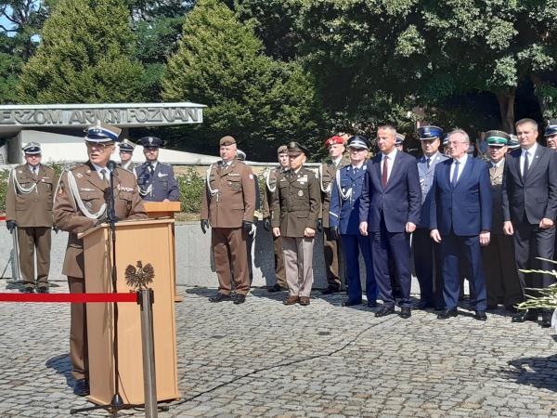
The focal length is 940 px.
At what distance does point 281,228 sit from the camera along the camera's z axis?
11.1 meters

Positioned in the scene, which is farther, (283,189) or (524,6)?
(524,6)

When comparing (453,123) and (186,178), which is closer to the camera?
(186,178)

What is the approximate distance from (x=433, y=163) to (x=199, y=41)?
3400cm

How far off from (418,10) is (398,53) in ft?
4.79

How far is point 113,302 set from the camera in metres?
6.12

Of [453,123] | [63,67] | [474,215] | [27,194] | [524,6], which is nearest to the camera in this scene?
[474,215]

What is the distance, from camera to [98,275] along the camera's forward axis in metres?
6.43

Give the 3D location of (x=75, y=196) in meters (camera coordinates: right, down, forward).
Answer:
(-1.49, -0.09, 6.91)

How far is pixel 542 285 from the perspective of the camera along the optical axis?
366 inches

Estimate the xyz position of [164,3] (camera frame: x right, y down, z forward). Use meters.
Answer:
(-6.59, -11.91, 54.41)

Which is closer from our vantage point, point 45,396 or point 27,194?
point 45,396

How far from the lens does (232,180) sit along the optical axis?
11117 millimetres

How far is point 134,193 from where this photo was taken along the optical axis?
7105 millimetres

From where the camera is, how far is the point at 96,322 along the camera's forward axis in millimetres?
6531

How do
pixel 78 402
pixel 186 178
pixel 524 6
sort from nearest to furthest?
pixel 78 402
pixel 186 178
pixel 524 6

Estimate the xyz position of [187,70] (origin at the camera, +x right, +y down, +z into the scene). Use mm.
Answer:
(-4126, -6326, 42812)

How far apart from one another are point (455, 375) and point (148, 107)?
26514 millimetres

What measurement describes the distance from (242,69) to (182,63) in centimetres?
293

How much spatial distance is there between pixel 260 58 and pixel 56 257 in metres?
30.7

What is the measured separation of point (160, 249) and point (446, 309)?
4198mm

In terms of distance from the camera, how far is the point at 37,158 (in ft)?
41.1

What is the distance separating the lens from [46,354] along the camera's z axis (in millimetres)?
8312
